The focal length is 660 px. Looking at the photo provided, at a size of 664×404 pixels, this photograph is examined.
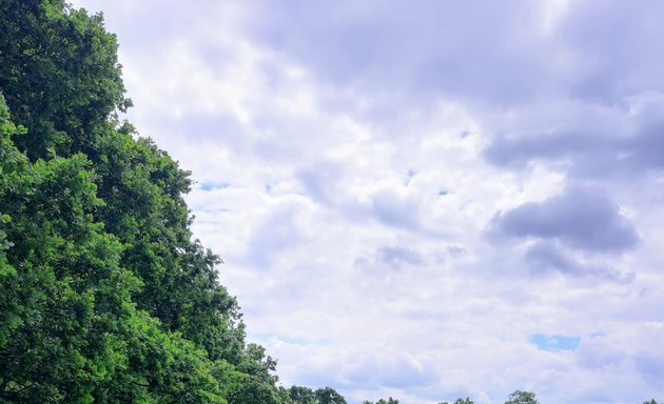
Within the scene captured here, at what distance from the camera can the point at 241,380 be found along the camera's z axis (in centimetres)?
4003

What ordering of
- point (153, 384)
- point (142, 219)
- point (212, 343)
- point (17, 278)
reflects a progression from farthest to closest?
point (212, 343) → point (142, 219) → point (153, 384) → point (17, 278)

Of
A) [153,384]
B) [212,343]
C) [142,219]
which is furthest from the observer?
[212,343]

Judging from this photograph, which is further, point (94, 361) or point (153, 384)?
point (153, 384)

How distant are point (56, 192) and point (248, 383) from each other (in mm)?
28508

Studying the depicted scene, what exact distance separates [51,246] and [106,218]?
8222 mm

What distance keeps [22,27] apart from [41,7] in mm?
894

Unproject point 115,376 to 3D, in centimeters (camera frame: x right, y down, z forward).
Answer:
(-662, 533, 2006)

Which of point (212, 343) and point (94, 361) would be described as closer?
point (94, 361)

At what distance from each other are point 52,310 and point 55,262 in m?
1.54

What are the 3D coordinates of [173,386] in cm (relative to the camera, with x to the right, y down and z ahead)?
(-553, 645, 2286)

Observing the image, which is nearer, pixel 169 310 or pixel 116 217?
pixel 116 217

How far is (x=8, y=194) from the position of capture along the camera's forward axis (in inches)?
641

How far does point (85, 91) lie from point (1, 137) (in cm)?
681

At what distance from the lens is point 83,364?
56.5 feet

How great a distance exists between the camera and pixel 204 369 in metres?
25.2

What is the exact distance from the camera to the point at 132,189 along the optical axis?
83.8 ft

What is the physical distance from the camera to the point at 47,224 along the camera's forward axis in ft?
53.8

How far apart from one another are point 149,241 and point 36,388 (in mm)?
10051

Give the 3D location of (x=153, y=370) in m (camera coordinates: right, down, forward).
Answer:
(-5.97, 5.65, 21.92)

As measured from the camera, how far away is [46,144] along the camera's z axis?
21328 millimetres

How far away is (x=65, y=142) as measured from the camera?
23312mm

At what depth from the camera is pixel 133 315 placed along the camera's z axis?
2077 cm
